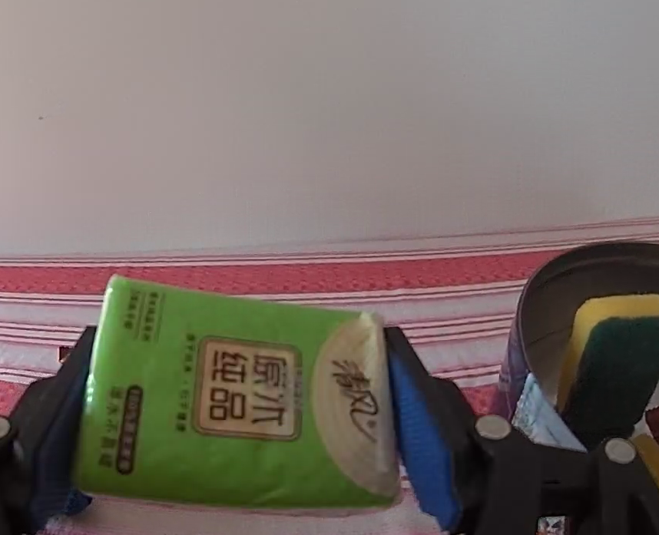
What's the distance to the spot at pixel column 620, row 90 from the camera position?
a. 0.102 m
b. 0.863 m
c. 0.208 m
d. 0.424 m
d.

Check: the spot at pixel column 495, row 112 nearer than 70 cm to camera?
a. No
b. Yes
b.

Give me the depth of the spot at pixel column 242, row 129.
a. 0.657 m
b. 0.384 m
b.

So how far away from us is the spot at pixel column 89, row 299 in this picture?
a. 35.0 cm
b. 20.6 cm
a.

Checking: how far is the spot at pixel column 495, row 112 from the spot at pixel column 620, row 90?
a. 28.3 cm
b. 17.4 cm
b.

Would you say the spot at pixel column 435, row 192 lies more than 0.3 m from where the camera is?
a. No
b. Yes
b.

